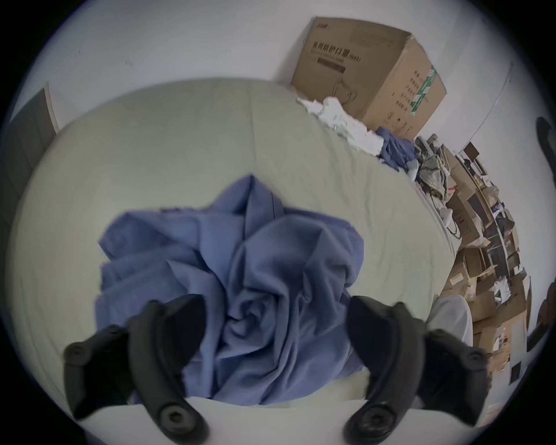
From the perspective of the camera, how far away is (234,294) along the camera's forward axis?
16.3 cm

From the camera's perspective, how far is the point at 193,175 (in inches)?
9.39

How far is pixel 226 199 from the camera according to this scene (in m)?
0.223

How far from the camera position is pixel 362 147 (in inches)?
17.56

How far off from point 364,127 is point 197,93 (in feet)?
1.984

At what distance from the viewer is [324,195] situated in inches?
11.45

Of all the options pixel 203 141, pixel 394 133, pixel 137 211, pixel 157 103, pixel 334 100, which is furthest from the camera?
pixel 394 133

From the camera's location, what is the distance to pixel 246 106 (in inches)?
16.36

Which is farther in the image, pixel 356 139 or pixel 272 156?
pixel 356 139

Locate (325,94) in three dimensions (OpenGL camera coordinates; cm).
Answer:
(21.8, 59.5, -58.5)

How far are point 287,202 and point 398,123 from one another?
0.726 m

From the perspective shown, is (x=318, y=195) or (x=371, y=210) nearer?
(x=318, y=195)

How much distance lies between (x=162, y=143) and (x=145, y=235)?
0.706 feet

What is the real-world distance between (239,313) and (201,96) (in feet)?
2.038

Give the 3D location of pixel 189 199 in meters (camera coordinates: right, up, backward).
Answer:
(-0.128, 0.034, -0.216)

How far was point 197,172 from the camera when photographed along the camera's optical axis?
243mm

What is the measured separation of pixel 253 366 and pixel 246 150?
1.129ft

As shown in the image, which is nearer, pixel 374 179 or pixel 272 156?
pixel 272 156

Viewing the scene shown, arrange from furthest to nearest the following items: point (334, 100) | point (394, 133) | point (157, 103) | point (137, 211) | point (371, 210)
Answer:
1. point (394, 133)
2. point (334, 100)
3. point (157, 103)
4. point (371, 210)
5. point (137, 211)

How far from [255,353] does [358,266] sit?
0.184 metres

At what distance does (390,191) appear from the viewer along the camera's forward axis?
0.383m

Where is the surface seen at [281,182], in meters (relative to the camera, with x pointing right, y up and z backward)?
(0.007, 0.069, -0.277)

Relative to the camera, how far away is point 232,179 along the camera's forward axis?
25.4 cm
